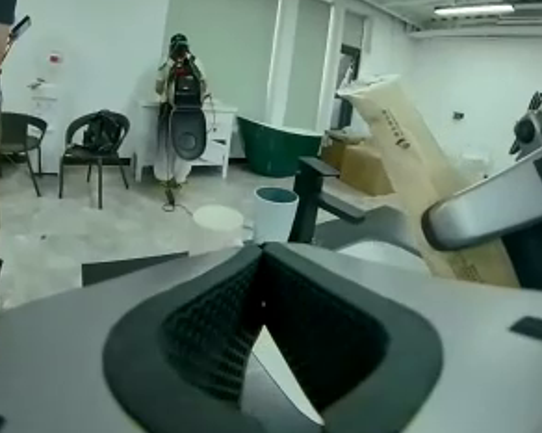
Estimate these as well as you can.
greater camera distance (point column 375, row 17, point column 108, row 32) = point column 375, row 17
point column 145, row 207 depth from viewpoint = 2.22 metres
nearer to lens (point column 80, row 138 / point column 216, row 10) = point column 80, row 138
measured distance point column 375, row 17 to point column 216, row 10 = 3.00 metres
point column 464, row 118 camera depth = 4.26 metres
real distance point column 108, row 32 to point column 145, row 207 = 1.82 metres
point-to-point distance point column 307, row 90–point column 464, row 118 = 2.96 metres
